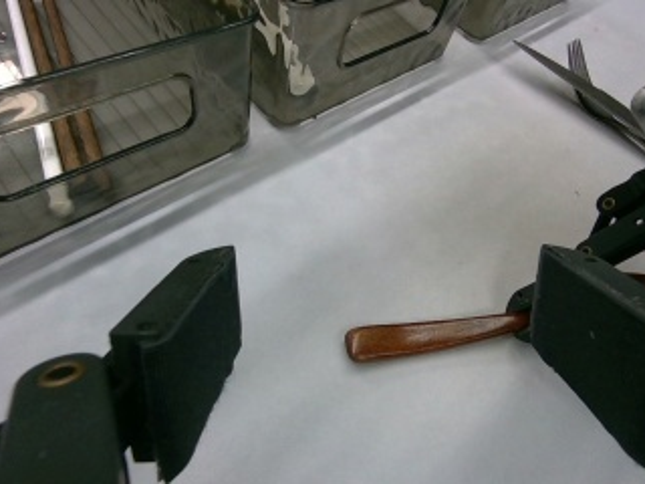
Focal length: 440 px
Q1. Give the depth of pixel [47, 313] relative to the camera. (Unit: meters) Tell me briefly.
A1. In this image, the depth of pixel [47, 313] is roughly 0.181 m.

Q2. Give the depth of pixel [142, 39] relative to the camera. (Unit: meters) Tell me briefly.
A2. In this image, the depth of pixel [142, 39] is roughly 0.264 m.

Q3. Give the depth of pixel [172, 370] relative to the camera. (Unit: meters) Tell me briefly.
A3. In this image, the depth of pixel [172, 370] is roughly 0.069 m.

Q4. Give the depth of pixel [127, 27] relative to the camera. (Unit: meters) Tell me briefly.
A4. In this image, the depth of pixel [127, 27] is roughly 0.267 m.

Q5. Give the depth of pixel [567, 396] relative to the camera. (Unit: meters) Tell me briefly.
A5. In this image, the depth of pixel [567, 396] is roughly 0.197 m.

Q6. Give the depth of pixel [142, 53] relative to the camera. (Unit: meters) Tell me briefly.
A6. In this image, the depth of pixel [142, 53] is roughly 0.154 m.

